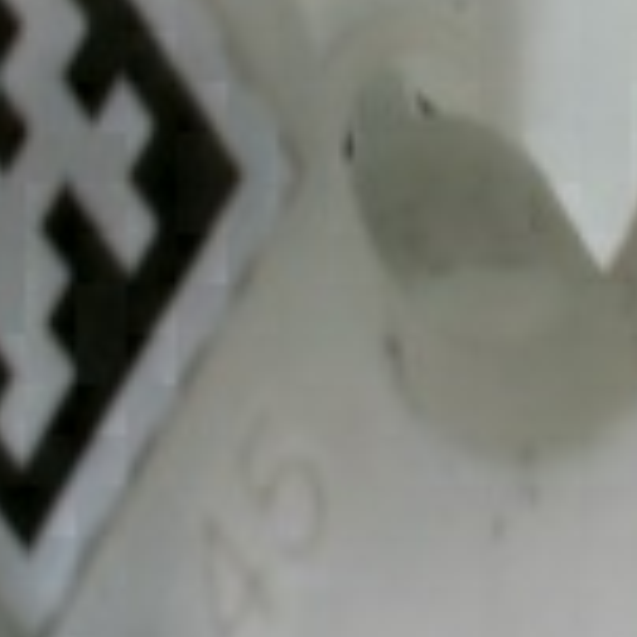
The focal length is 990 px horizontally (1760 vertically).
distance camera to point x=268, y=501 (inches): 2.6
point x=602, y=78 or point x=236, y=368 in front: point x=236, y=368
front-most of point x=627, y=34, point x=305, y=564: point x=305, y=564
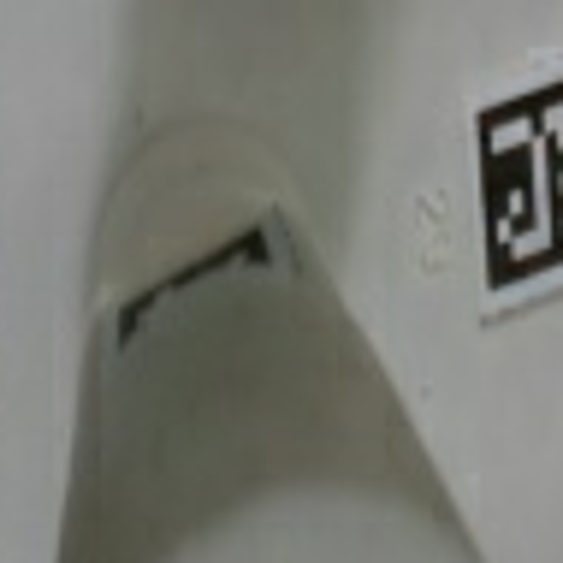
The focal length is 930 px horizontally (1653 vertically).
distance camera to point x=162, y=388 (inches): 3.6
point x=512, y=441 or point x=180, y=340 in front: point x=180, y=340
front-most of point x=145, y=494, point x=370, y=157: point x=145, y=494
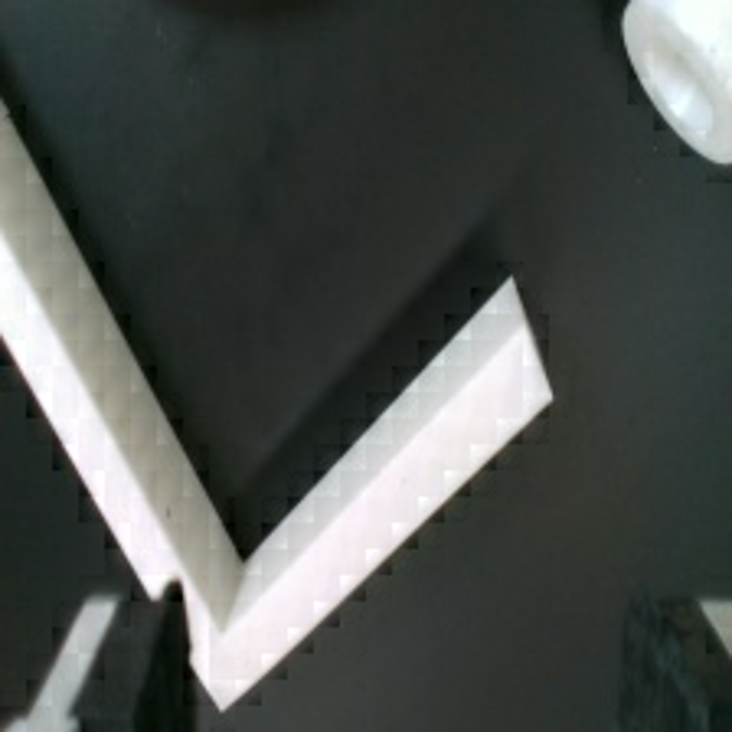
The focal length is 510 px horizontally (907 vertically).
distance camera to point x=276, y=459 (inches): 9.4
front-most of point x=531, y=328, point x=76, y=508: point x=531, y=328
